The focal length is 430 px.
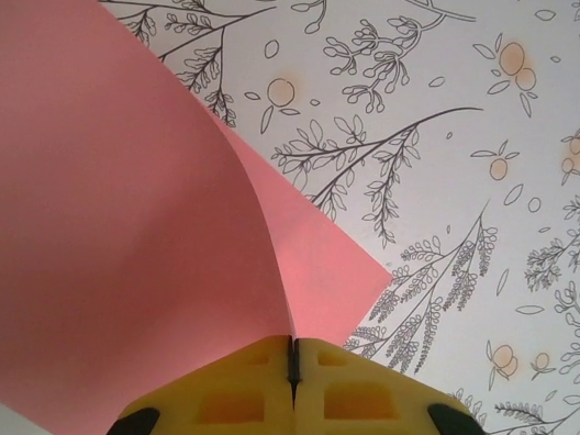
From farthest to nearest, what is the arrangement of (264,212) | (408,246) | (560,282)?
(560,282) > (408,246) > (264,212)

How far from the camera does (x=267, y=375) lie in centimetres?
7.4

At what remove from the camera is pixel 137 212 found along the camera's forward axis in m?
0.120

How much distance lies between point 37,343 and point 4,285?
0.018 m

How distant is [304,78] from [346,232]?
0.173 ft

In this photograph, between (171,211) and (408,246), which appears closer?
(171,211)

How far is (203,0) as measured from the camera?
0.127 m

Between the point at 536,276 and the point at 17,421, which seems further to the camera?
the point at 536,276

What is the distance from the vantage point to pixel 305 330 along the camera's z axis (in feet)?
0.467

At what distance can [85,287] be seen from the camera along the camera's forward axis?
0.117 meters

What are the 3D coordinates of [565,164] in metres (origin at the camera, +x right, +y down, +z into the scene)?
(0.112, -0.022, 0.173)

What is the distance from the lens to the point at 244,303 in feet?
0.424

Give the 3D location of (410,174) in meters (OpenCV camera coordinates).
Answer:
(0.043, -0.015, 0.152)

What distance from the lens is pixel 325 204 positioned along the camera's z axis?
143 millimetres

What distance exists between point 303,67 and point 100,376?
0.365 feet

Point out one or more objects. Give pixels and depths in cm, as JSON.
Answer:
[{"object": "sheet", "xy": [95, 213], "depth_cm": 11.6}]

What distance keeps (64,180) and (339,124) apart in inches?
3.36

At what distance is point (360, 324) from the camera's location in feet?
0.493
